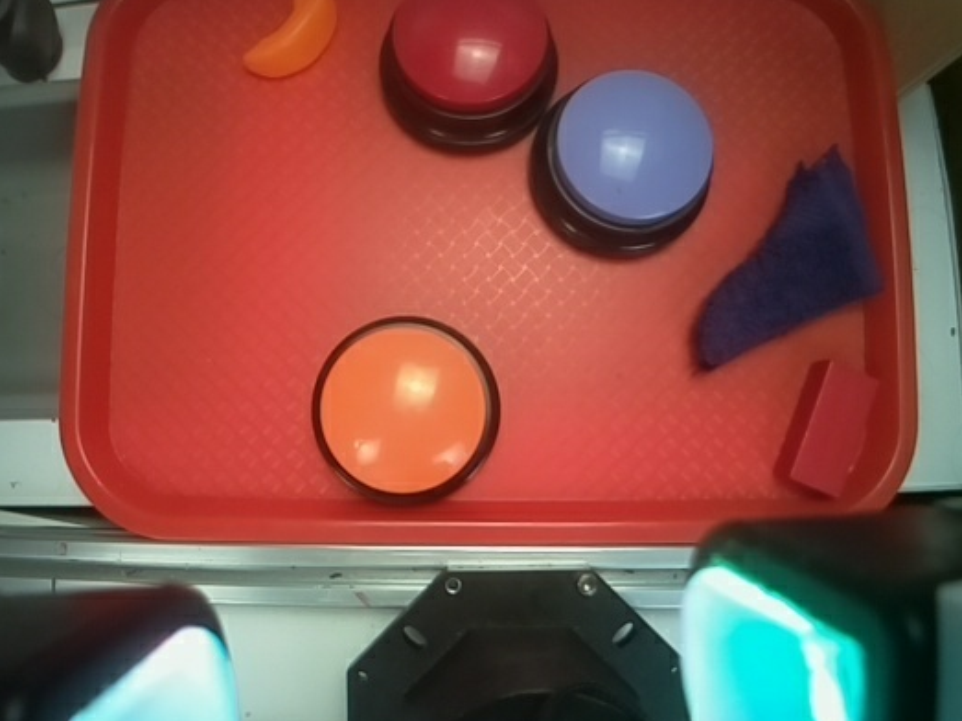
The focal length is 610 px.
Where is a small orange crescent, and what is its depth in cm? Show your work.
Position in the image: (295, 35)
Edges: (283, 22), (322, 52)
Size in the image = sqrt((322 - 283)^2 + (52 - 22)^2) = 49 px
Real size: about 2.3 cm
Depth = focal length * real size / size in the image = 610 * 2.3 / 49 = 28.6 cm
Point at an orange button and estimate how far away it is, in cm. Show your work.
Position in the image: (403, 407)
Edges: (341, 345), (470, 474)
Size in the image = sqrt((470 - 341)^2 + (474 - 345)^2) = 182 px
Real size: about 7.8 cm
Depth = focal length * real size / size in the image = 610 * 7.8 / 182 = 26.1 cm
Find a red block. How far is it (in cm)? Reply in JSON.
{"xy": [830, 431], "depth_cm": 28.4}
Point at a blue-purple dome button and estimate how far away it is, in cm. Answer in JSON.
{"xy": [628, 151], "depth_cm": 26.8}
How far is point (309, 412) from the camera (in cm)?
29.1
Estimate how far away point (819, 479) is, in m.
0.283
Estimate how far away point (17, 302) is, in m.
0.293
